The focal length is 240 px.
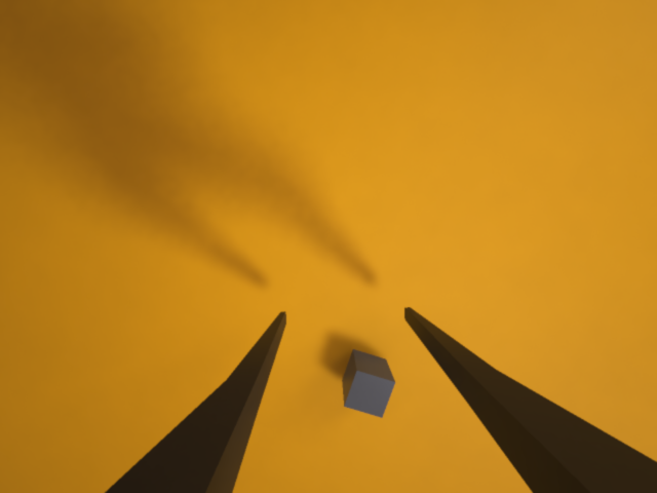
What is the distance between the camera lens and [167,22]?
0.129 m

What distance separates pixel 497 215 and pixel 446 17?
10.9cm

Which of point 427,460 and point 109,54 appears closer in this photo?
point 109,54

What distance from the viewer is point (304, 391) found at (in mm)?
152

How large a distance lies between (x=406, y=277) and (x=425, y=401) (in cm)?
8.0

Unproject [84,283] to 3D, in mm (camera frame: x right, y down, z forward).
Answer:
(-145, 22, 145)

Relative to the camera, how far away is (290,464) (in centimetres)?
15.7

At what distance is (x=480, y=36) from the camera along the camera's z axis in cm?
13.0

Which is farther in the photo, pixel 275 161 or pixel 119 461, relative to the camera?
pixel 119 461

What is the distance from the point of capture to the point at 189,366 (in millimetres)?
150

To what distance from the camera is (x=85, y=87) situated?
5.23 inches

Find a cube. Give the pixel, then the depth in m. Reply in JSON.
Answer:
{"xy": [368, 383], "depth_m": 0.128}

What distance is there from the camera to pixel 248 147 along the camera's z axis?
0.446ft

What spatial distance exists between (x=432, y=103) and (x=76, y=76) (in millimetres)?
195

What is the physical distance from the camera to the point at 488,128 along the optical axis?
0.135 metres

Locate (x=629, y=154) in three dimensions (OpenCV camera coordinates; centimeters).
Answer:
(16.8, -5.1, 13.6)

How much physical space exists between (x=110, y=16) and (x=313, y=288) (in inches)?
7.17

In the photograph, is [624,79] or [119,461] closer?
[624,79]
